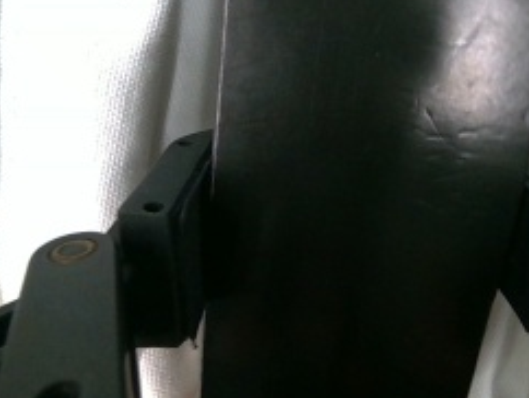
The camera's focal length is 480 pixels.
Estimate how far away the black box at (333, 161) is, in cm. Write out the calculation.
Real size ~ 4.8 cm
Opposite edges: (218, 154), (525, 174)
Apparent size = sqrt((525 - 218)**2 + (174 - 154)**2) = 308 px
Distance from the camera = focal length * real size / apparent size = 480 * 4.8 / 308 = 7.5 cm
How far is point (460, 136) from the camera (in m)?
0.072
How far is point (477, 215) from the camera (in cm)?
7.5
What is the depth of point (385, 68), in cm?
6.9
